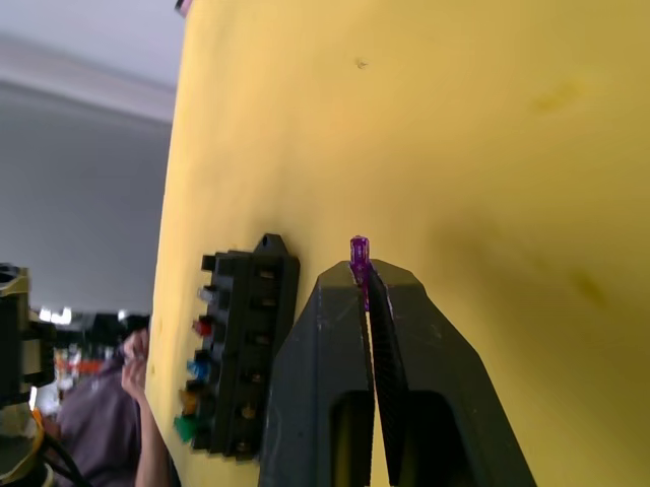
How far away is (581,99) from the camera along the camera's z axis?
0.257 feet

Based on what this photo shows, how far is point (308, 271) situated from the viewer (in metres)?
0.172

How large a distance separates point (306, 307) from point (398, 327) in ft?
0.058

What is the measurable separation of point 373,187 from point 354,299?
2.73 inches

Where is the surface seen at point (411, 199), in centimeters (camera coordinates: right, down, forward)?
(2.5, -1.2, 11.8)

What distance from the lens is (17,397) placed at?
0.211 metres

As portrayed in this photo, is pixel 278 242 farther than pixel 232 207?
No

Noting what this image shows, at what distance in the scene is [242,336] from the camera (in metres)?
0.169

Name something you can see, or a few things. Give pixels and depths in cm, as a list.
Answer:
- purple fuse [359,251]: 10.0 cm

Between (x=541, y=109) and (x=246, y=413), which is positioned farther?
(x=246, y=413)

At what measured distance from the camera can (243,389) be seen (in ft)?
0.557

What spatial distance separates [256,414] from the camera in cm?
17.2

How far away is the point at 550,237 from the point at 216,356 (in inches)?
5.70

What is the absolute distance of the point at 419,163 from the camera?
11.7cm

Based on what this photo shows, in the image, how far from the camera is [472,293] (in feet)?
0.312

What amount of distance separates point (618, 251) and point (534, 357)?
2.6 centimetres

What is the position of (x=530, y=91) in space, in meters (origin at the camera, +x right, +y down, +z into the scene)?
(0.046, -0.033, 0.089)

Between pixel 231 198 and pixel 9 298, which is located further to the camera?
pixel 231 198
